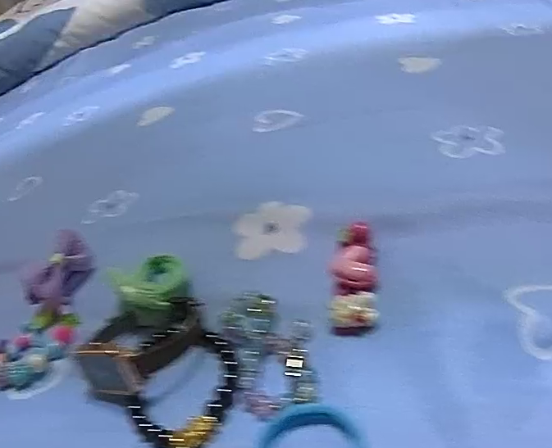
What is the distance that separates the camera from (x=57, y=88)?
743 mm

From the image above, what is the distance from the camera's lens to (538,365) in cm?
16.0

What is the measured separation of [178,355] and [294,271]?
6.8 cm

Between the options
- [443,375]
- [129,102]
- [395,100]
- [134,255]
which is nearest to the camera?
[443,375]

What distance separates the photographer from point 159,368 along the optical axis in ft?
0.68

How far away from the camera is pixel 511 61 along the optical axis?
382mm

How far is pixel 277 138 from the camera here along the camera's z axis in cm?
36.0

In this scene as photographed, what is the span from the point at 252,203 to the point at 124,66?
49.4 cm

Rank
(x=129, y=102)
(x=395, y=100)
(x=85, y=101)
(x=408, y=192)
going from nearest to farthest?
(x=408, y=192)
(x=395, y=100)
(x=129, y=102)
(x=85, y=101)

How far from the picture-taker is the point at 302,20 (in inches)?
24.20

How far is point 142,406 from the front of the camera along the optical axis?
19.8 centimetres

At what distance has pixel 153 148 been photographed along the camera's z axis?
0.41 metres

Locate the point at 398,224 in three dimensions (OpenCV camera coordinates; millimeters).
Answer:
(60, -1, 247)

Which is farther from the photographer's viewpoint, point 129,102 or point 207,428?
point 129,102

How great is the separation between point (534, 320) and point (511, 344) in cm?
1.6

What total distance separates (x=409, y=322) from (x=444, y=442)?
2.27 inches

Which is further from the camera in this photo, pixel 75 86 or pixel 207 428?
pixel 75 86

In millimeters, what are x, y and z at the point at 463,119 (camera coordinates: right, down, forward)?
(123, -76, 319)

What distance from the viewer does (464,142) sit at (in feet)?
0.96

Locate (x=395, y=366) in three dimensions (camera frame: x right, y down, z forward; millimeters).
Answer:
(45, 51, 179)

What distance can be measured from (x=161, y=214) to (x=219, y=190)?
40mm

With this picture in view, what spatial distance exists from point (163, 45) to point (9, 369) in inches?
23.14

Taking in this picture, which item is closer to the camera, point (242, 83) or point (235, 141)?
point (235, 141)
